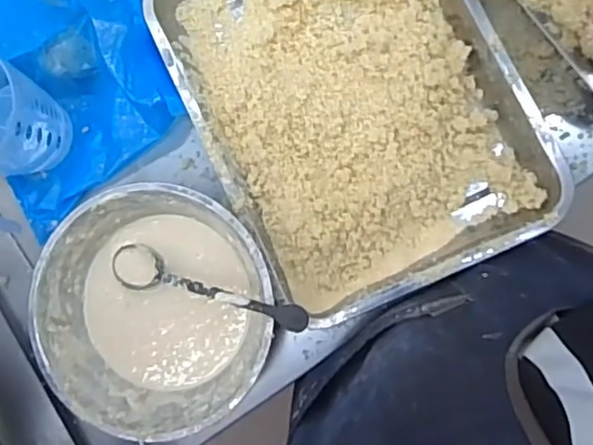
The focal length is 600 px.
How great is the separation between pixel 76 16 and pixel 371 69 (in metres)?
0.299

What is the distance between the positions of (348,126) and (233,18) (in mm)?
170

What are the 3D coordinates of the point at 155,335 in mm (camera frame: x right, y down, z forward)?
(-147, 116, 619)

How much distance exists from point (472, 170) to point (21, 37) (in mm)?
463

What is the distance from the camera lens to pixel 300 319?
52.6 centimetres

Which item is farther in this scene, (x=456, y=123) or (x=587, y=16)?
(x=456, y=123)

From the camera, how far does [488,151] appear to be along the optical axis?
57.8 centimetres

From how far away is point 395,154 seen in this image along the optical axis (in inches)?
22.38

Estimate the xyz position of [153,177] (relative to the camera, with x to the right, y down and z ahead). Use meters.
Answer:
(-0.151, -0.049, 0.621)

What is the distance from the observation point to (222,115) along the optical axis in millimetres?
590

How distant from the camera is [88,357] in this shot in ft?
1.976

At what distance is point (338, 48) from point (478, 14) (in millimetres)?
131

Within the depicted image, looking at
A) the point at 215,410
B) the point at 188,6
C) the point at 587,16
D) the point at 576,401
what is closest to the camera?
the point at 576,401

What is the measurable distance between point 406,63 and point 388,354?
26.7 centimetres

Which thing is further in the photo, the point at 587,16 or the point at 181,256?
the point at 181,256

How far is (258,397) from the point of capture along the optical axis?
1.987 feet

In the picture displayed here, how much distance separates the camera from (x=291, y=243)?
57.2 centimetres

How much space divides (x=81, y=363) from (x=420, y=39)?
45.5 centimetres

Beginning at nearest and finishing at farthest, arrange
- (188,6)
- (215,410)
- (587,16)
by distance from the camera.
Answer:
(587,16)
(215,410)
(188,6)

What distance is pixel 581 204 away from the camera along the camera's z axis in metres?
1.259

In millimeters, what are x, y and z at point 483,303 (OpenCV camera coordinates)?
(139, 59, 459)

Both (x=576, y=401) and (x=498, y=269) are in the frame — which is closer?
(x=576, y=401)

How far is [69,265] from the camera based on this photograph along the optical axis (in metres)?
0.590
